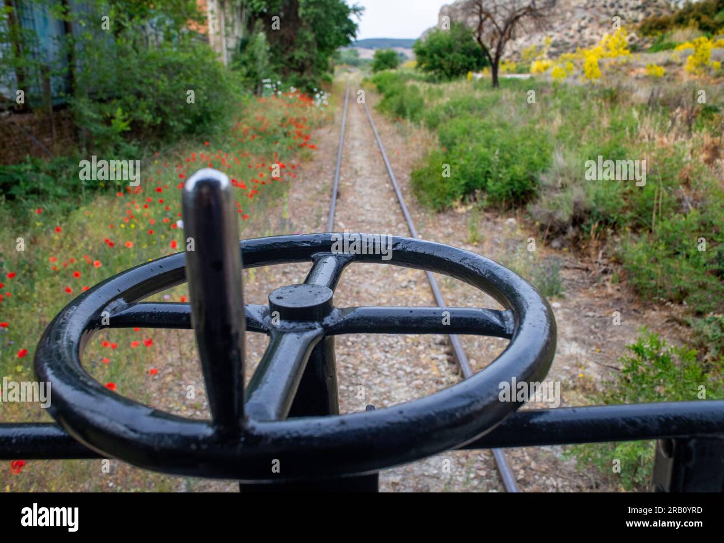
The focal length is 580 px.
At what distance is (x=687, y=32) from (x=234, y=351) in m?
32.4

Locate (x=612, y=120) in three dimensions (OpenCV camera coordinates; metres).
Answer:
(3.89, -2.34, 8.95)

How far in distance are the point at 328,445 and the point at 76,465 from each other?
325cm

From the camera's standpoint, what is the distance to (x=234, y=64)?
16.7 metres

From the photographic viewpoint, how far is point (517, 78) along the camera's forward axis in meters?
22.0

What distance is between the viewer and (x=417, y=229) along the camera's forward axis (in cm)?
777

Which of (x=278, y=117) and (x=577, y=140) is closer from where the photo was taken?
(x=577, y=140)

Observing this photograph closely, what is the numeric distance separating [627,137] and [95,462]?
25.0 ft

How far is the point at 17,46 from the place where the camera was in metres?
7.70

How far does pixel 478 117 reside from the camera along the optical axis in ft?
41.8

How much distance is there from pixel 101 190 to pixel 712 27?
96.5 ft

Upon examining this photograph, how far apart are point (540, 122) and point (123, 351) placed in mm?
8938

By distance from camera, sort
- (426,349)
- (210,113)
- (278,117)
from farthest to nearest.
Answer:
1. (278,117)
2. (210,113)
3. (426,349)

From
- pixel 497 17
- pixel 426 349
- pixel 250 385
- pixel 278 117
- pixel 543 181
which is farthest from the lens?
pixel 497 17

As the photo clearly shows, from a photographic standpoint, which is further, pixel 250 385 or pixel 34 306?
pixel 34 306

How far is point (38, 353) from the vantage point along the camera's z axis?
0.89 meters

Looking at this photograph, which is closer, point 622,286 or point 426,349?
point 426,349

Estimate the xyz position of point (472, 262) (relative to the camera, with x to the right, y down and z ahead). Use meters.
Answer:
(0.23, -0.02, 1.22)

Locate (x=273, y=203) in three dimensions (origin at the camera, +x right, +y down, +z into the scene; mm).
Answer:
(-1352, -1043, 8867)

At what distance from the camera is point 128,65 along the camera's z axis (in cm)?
924

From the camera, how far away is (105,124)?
10.0 metres

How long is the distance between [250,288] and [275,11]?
66.4ft

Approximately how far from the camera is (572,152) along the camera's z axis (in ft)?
26.3
